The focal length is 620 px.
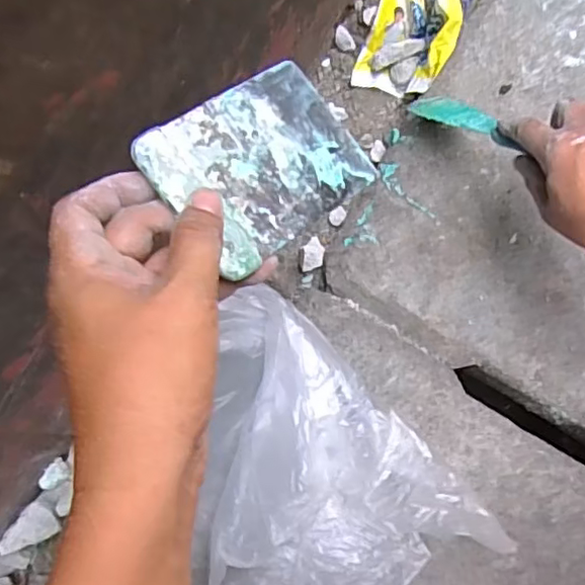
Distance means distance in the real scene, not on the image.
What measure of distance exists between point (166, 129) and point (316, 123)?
0.260 ft

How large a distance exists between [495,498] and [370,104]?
0.434m

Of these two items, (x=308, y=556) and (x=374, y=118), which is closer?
(x=308, y=556)

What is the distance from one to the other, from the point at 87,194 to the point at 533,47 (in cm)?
53.4

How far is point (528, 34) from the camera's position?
0.634 meters

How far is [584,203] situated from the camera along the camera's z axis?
403 millimetres

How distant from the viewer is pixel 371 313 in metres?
0.599

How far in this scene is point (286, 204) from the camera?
1.000ft

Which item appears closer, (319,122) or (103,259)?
(103,259)

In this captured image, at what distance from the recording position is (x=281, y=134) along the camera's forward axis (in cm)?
31.4

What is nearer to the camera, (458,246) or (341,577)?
(341,577)

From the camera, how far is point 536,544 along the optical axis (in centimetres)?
55.5

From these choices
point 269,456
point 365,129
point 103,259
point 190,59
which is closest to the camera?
point 103,259

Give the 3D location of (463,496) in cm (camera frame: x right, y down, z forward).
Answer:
(13.3, 16.0, 48.3)

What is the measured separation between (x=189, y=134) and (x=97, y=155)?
2.47 inches

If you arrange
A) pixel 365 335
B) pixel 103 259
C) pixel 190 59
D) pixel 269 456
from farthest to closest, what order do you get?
pixel 365 335 > pixel 269 456 > pixel 190 59 > pixel 103 259

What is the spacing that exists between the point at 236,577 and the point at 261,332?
8.47 inches

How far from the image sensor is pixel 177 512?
22.5 cm

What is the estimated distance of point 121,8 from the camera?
27.4cm

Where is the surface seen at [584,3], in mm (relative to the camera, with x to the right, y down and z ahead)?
(303, -299, 640)

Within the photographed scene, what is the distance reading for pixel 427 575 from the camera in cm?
54.8

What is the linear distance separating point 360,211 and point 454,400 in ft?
0.668

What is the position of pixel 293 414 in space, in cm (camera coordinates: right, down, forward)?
(0.0, 9.8, 49.8)
